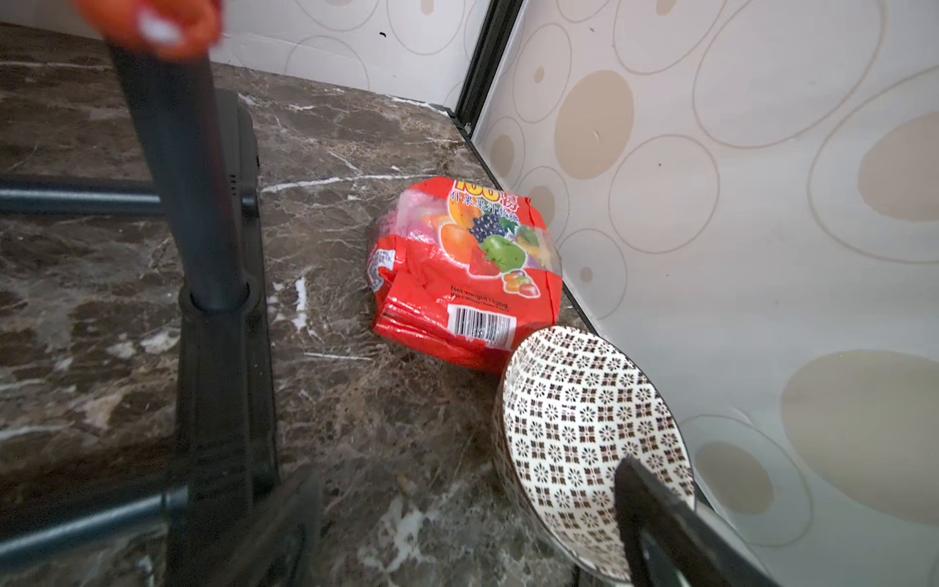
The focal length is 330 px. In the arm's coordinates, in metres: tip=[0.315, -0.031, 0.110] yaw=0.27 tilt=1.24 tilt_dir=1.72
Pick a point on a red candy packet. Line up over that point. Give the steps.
Red candy packet: at (467, 264)
Going straight down, the gripper lands at: (402, 538)
Gap right in the picture ≈ 0.016 m
Gap up in the picture ≈ 0.143 m
Picture right, in the arm's axes = (cos(yaw), sin(yaw)) = (cos(0.27), sin(0.27)) = (0.964, 0.267)
Picture up, in the arm's axes = (-sin(yaw), cos(yaw)) = (-0.267, 0.964)
Move = gap right · picture right + gap up · picture up = 0.016 · (0.964, 0.267) + 0.143 · (-0.267, 0.964) = (-0.023, 0.142) m
Goal = tip + move = (0.315, -0.031) + (-0.023, 0.142) = (0.292, 0.111) m
Length of the move = √((-0.023)² + 0.142²) = 0.144 m
Lined up before moving (within 0.02 m)? 0.144 ≥ 0.02, so no
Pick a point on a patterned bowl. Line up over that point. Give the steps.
Patterned bowl: at (584, 432)
Going straight down, the gripper lands at: (402, 538)
Gap right in the picture ≈ 0.109 m
Gap up in the picture ≈ 0.058 m
Picture right, in the arm's axes = (cos(yaw), sin(yaw)) = (cos(0.27), sin(0.27)) = (0.964, 0.267)
Picture up, in the arm's axes = (-sin(yaw), cos(yaw)) = (-0.267, 0.964)
Move = gap right · picture right + gap up · picture up = 0.109 · (0.964, 0.267) + 0.058 · (-0.267, 0.964) = (0.090, 0.085) m
Goal = tip + move = (0.315, -0.031) + (0.090, 0.085) = (0.405, 0.054) m
Length of the move = √(0.090² + 0.085²) = 0.124 m
Lined up before moving (within 0.02 m)? 0.124 ≥ 0.02, so no
